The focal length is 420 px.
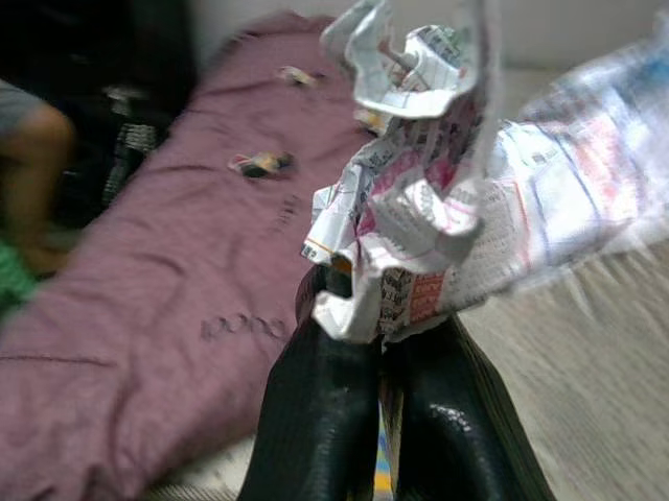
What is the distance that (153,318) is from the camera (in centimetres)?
44.5

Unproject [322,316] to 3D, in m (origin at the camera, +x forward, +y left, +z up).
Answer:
(0.064, 0.002, -0.011)

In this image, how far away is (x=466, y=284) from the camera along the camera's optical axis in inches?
2.49

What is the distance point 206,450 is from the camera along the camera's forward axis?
0.371 metres

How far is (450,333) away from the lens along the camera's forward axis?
66mm

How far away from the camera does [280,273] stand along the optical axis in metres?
0.556

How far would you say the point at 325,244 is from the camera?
0.067 metres

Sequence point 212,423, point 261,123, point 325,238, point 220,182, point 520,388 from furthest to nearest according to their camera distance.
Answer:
point 261,123, point 220,182, point 520,388, point 212,423, point 325,238

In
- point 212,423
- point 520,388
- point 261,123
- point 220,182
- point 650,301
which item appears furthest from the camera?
point 261,123

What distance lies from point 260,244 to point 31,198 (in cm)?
64.8

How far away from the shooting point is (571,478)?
1.259 feet

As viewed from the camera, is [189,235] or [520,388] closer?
[520,388]

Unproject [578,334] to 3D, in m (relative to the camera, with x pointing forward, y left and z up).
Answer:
(0.510, -0.294, -0.106)

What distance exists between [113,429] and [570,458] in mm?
407

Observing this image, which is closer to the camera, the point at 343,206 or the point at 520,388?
the point at 343,206

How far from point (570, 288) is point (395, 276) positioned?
59.8 centimetres

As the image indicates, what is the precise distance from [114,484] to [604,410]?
45.8 centimetres

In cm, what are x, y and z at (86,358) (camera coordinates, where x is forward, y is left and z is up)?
(41.7, 24.2, -11.0)

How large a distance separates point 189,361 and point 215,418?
0.198ft

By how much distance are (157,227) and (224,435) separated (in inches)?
14.35

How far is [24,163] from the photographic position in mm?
882

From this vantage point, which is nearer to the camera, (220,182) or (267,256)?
(267,256)

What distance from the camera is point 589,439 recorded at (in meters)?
0.411
